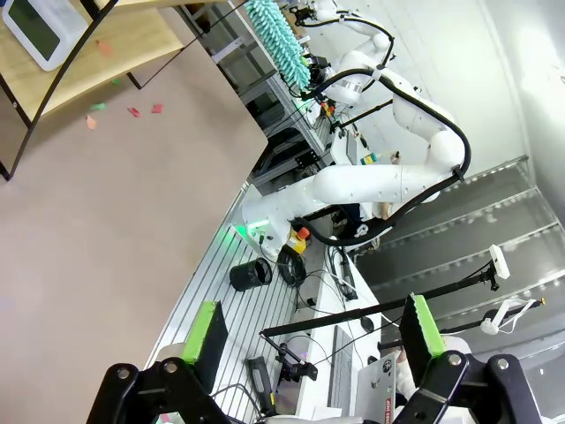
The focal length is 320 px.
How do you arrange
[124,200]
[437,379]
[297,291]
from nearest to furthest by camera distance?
[437,379] < [124,200] < [297,291]

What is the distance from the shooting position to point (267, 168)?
2.37 m

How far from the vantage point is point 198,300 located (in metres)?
0.80

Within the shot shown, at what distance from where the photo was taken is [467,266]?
280.2 cm

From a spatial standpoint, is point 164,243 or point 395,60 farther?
point 395,60

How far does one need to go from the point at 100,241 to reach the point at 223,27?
114.34 inches

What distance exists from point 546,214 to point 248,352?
3238 millimetres

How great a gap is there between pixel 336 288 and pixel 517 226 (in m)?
2.61

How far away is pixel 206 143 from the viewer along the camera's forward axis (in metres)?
0.81

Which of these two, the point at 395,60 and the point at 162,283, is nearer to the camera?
the point at 162,283

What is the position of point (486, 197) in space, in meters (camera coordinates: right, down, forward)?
(2.343, -0.229, 3.183)

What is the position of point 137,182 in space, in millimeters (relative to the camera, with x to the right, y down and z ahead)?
(-289, -69, 586)

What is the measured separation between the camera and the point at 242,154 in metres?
0.94

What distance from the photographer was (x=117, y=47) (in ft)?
1.38

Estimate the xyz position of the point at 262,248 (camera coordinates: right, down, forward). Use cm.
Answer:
(-7.1, 10.4, 106.2)

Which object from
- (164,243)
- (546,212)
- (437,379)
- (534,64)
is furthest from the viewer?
(546,212)

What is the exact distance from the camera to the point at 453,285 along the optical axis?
575 millimetres

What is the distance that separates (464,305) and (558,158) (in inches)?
67.20

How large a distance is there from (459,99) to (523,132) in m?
0.94

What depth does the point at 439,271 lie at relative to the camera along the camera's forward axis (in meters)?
2.98

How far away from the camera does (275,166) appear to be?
7.336ft

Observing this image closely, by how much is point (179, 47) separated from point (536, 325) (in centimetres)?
301.2

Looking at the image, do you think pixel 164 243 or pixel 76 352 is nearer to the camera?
pixel 76 352
